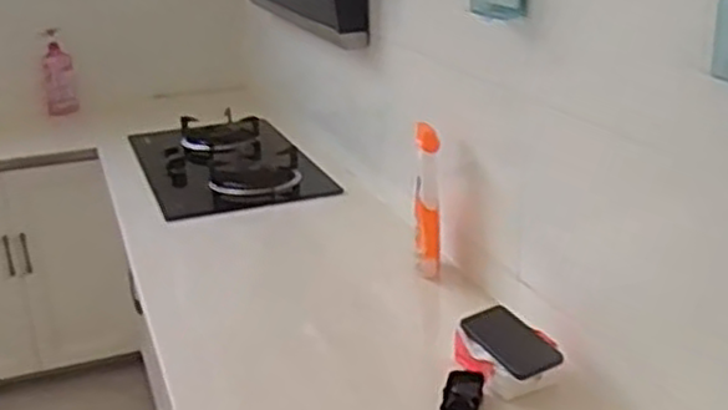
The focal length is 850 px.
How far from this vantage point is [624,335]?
1029 millimetres

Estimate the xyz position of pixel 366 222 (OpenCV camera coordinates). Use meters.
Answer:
(0.006, 0.037, 1.792)

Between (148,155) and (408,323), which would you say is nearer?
(408,323)

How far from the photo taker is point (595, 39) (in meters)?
1.045

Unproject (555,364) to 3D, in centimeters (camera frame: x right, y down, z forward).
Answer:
(24.8, 20.6, 109.0)

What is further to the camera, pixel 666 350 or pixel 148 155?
pixel 148 155

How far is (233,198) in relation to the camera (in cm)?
179.9

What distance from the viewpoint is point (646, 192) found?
994 mm

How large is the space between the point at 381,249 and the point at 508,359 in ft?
2.280

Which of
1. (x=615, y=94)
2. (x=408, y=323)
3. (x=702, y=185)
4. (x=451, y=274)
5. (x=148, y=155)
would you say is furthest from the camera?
(x=148, y=155)

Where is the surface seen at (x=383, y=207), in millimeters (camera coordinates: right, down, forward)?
(43, 5, 1797)

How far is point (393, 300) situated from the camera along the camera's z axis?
1.767 meters

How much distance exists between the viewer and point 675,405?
962 mm

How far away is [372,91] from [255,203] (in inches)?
13.40

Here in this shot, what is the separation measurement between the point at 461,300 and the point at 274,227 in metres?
0.488

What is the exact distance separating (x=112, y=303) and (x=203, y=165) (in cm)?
54.0

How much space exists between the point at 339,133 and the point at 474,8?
82.0cm

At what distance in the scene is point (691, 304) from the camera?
0.928 metres

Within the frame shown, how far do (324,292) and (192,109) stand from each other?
4.047ft

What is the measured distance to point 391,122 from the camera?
5.629ft

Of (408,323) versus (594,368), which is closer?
(594,368)

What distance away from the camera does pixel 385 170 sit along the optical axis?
1783 mm

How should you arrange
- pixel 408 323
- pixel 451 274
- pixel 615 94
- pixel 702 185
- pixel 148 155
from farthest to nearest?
pixel 148 155 > pixel 408 323 > pixel 451 274 > pixel 615 94 > pixel 702 185
